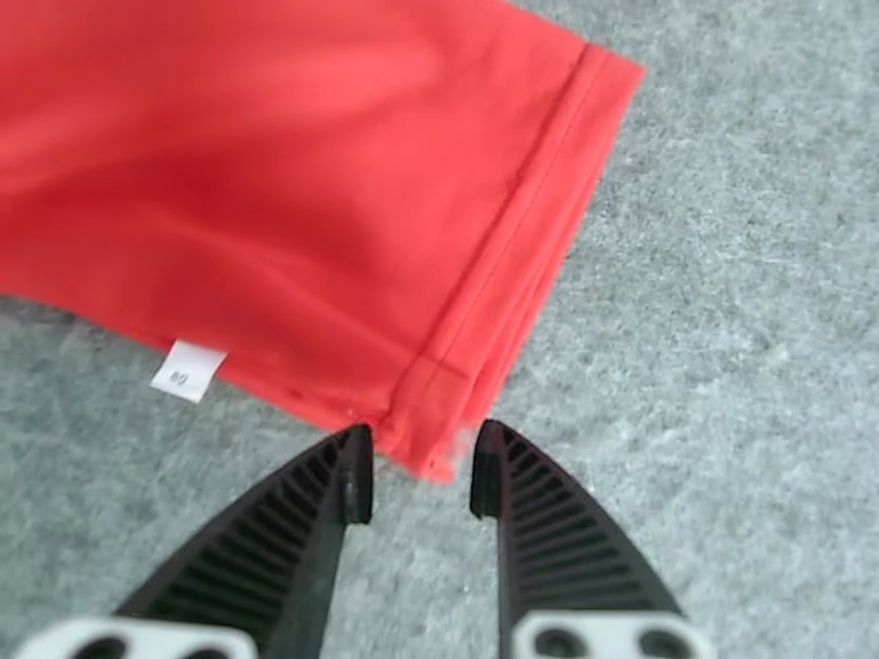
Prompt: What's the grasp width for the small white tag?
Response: 1.5 centimetres

